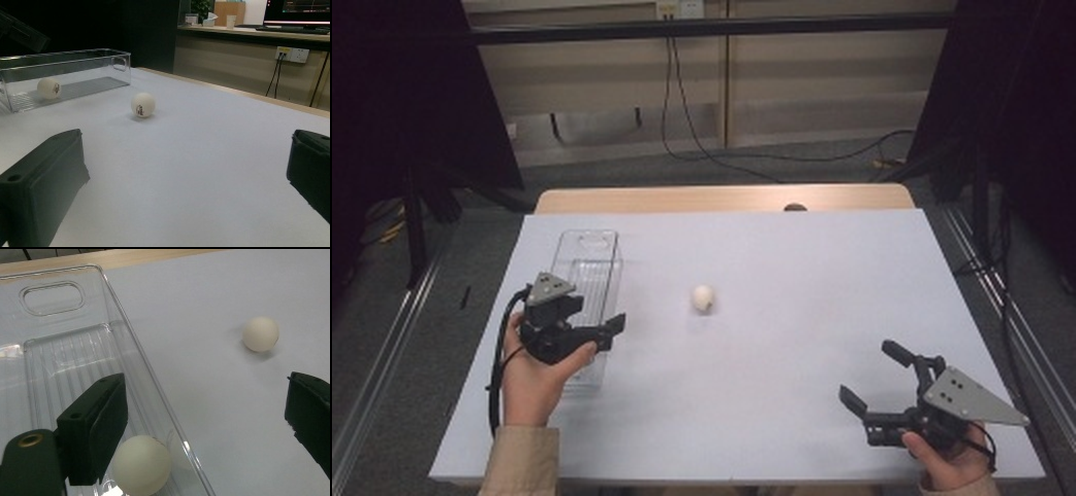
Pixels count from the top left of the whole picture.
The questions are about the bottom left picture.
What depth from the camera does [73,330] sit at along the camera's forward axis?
0.883ft

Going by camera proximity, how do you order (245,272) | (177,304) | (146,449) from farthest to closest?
(245,272) → (177,304) → (146,449)

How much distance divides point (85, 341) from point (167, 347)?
9.2 centimetres

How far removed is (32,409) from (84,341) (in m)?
0.087

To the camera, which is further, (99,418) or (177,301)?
(177,301)

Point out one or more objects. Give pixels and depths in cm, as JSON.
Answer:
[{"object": "tray", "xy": [136, 352], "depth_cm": 25.2}]

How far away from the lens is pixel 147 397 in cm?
21.9

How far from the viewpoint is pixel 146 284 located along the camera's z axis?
0.329 m

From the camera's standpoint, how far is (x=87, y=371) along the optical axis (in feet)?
0.772

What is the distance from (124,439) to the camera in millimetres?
194

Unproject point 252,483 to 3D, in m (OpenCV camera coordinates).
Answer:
(0.070, 0.090, 0.174)

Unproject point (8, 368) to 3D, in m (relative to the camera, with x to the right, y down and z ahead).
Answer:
(-0.154, -0.004, 0.235)

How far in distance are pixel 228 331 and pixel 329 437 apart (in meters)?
0.225

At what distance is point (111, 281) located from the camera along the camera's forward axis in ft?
1.088

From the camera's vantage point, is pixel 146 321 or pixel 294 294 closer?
pixel 146 321

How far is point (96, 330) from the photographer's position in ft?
0.887

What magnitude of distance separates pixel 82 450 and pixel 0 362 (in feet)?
0.742

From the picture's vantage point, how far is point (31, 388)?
22.3 cm
